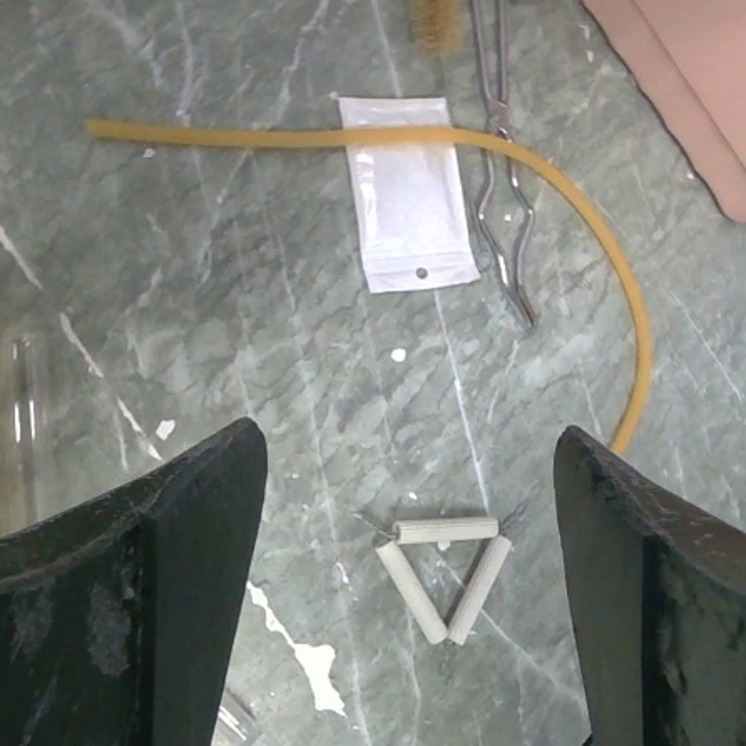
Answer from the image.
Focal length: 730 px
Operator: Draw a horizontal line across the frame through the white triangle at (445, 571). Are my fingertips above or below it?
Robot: above
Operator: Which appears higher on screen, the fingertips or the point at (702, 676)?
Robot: the fingertips
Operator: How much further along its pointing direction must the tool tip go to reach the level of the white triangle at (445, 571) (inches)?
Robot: 2.3 inches
